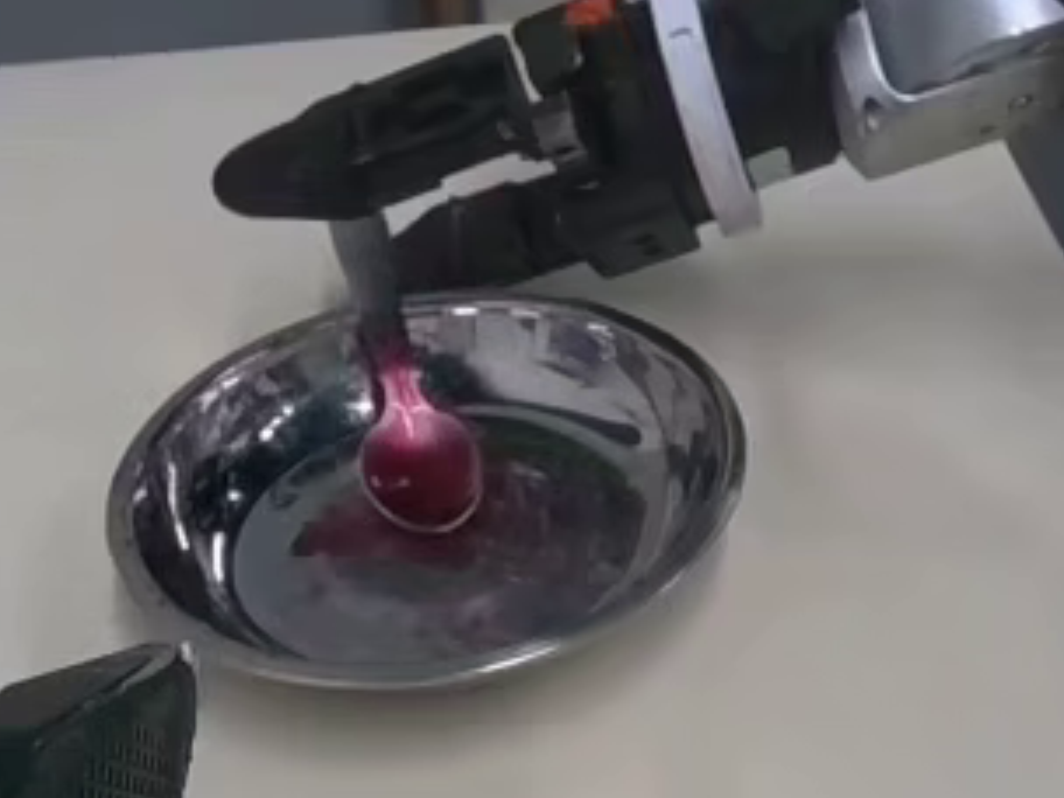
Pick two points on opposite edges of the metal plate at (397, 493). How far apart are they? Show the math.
Real size ~ 13.7 cm
Edge pixels: (110, 493), (736, 493)
Size in pixels = 736 - 110 = 626 px
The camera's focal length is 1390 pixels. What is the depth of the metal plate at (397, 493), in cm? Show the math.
Depth = focal length * real size / size in pixels = 1390 * 13.7 / 626 = 30.4 cm
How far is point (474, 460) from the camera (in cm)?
32.5
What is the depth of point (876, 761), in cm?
26.1
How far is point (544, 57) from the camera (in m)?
0.313
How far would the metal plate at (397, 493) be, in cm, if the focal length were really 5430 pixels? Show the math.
Depth = focal length * real size / size in pixels = 5430 * 13.7 / 626 = 118.8 cm
